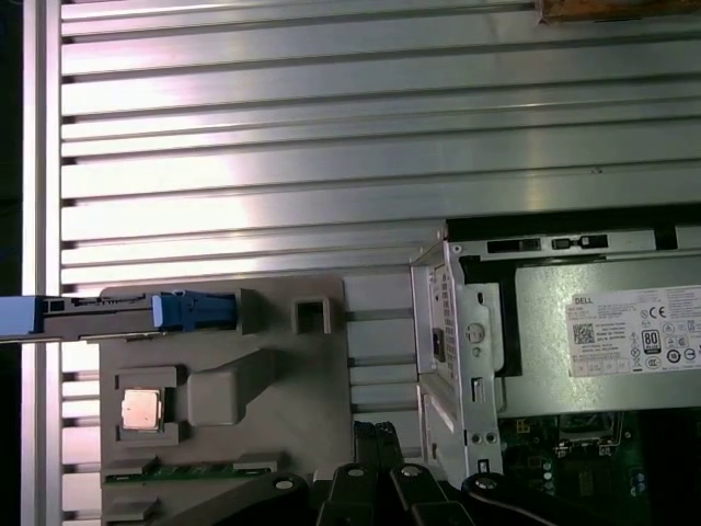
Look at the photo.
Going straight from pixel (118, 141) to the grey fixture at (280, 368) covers 259 mm.
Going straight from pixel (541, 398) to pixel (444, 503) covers 148 mm.
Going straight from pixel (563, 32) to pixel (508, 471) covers 391 mm.
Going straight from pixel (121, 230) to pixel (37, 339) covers 180 mm.
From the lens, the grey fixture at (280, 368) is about 373 mm away.
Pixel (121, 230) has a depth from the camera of 394 mm.
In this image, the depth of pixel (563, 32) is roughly 395 mm.
